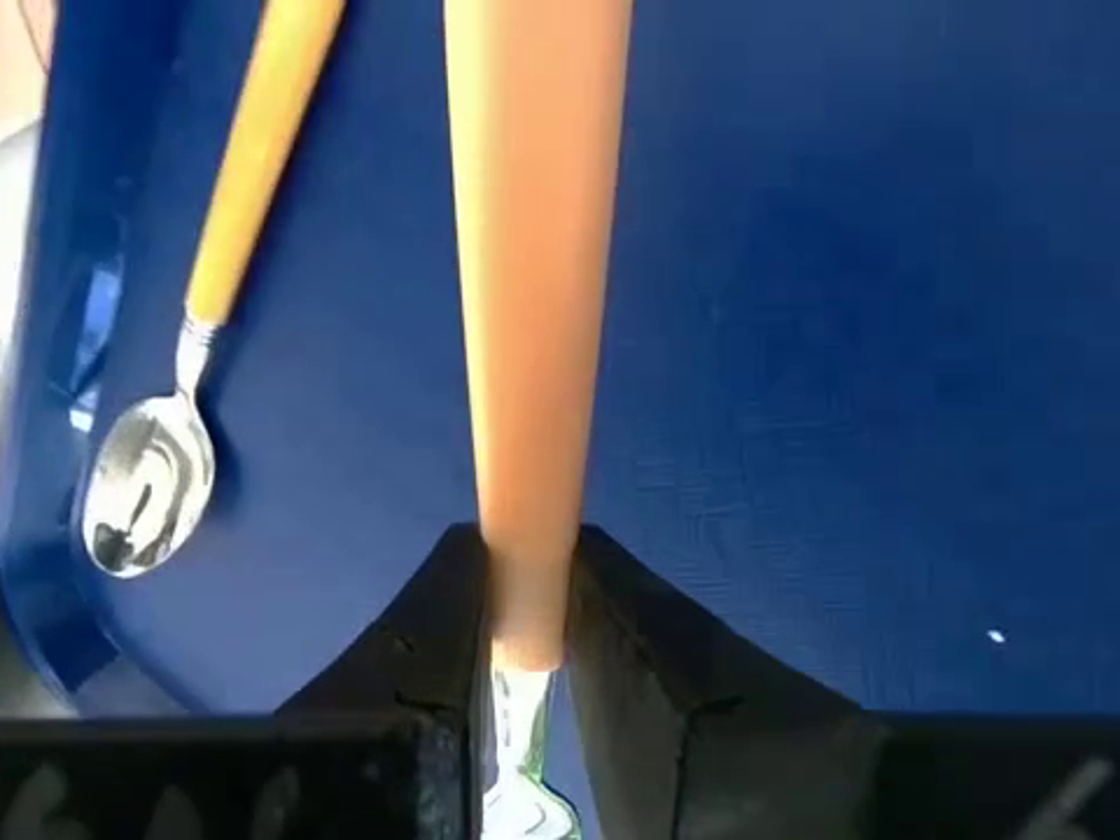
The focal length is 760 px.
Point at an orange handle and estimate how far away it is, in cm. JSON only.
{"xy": [276, 50], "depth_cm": 14.9}
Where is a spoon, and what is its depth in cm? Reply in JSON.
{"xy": [157, 458], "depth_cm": 20.5}
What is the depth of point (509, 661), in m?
0.10
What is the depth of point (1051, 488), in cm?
12.3
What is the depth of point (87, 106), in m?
0.17
